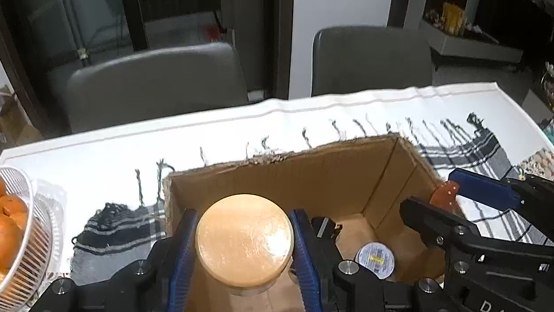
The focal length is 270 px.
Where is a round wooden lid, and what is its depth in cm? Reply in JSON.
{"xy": [244, 243], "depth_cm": 9.5}
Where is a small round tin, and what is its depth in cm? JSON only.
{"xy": [375, 257], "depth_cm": 27.3}
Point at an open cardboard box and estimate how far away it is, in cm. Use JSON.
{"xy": [291, 165], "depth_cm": 23.7}
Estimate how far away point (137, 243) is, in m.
0.330
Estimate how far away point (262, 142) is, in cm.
45.5
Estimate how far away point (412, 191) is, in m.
0.239
